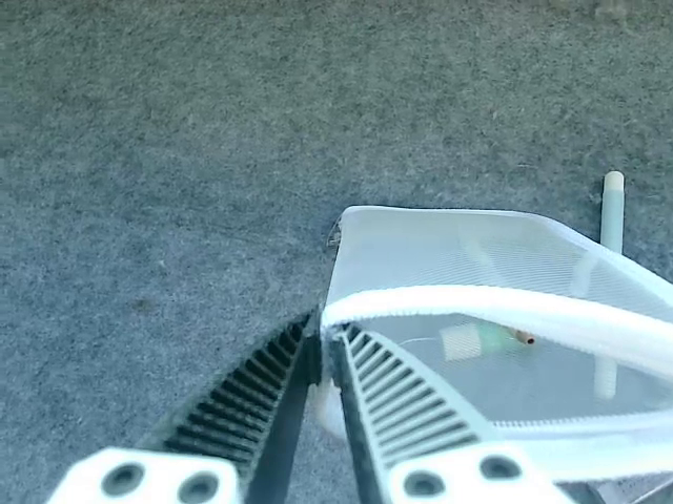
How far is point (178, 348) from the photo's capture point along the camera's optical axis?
275mm

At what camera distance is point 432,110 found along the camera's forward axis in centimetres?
29.2

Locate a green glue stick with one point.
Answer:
(478, 339)

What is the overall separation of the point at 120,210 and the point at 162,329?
0.077m

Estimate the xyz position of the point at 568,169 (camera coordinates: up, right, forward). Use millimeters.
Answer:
(53, 137, 283)

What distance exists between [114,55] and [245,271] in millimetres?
164

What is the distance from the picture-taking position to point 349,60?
298 mm

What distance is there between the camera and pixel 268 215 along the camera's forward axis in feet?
0.935

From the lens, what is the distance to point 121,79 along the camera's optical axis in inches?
11.83

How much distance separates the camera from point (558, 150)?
0.936 feet

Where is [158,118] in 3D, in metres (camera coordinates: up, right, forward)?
(0.087, -0.112, 0.296)

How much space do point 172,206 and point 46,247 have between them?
0.258ft

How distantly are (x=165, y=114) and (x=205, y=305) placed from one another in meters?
0.122

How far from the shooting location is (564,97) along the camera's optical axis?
290 mm

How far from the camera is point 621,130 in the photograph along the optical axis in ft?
0.937
